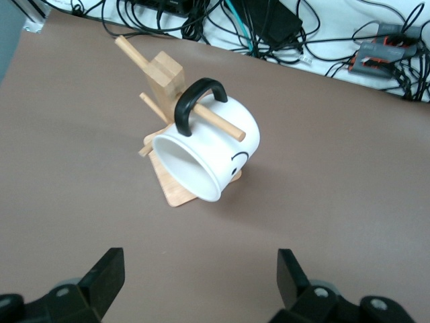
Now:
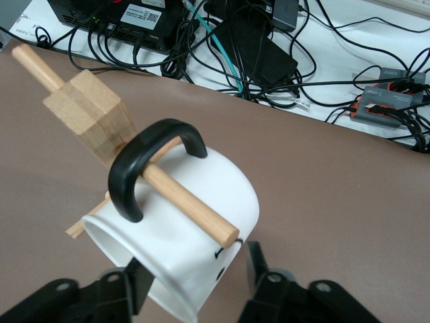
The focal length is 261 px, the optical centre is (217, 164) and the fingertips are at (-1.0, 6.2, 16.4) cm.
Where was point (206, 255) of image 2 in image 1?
[227, 155]
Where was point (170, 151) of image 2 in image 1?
[204, 98]
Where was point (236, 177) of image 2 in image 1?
[244, 114]
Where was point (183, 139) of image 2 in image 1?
[213, 90]
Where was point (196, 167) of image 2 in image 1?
[221, 108]
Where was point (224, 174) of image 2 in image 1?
[237, 112]
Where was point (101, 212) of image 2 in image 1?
[167, 132]
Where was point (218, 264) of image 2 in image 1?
[233, 164]
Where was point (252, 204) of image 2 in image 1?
[255, 132]
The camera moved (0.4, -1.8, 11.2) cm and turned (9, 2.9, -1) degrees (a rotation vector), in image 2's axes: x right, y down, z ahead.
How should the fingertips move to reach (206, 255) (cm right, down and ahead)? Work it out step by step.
In image 1: (227, 155)
Lens distortion: small
Corrected for the turn = (227, 155) rotated by (-9, -2.9, 1) degrees = (214, 196)
Parallax in y = 196 − 255 = -59 px
Pixels from centre = 196 − 164 = 32 px
Depth = (focal length × move down − pixels from centre × move ahead) / parallax = (261 × (-1.8) − 32 × 11.2) / (-59) = (-469.8 − 358.4) / (-59) = -828.2 / (-59) = 14.0 cm
Right of the camera = (x − centre x) × depth / focal length = (206 − 217) × 14.0 / 261 = -0.6 cm
Down from the camera = (y − centre y) × depth / focal length = (255 − 164) × 14.0 / 261 = 4.9 cm
From the fingertips = (right, down, depth) − fingertips = (-0.6, 4.9, 14.0) − (-1.0, 6.2, 16.4) = (0.4, -1.3, -2.4) cm
Between the fingers? maybe
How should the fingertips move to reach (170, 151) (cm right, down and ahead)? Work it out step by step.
In image 1: (204, 98)
Lens distortion: small
Corrected for the turn = (204, 98) rotated by (-9, -2.9, 1) degrees = (192, 140)
Parallax in x = 192 − 170 = 22 px
Pixels from centre = 192 − 217 = -25 px
Depth = (focal length × move right − pixels from centre × move ahead) / parallax = (261 × 0.4 − (-25) × 11.2) / 22 = (104.4 − (-280)) / 22 = 384.4 / 22 = 17.5 cm
Right of the camera = (x − centre x) × depth / focal length = (170 − 217) × 17.5 / 261 = -3.2 cm
Down from the camera = (y − centre y) × depth / focal length = (151 − 164) × 17.5 / 261 = -0.9 cm
From the fingertips = (right, down, depth) − fingertips = (-3.2, -0.9, 17.5) − (-1.0, 6.2, 16.4) = (-2.2, -7.1, 1.1) cm
Between the fingers? no
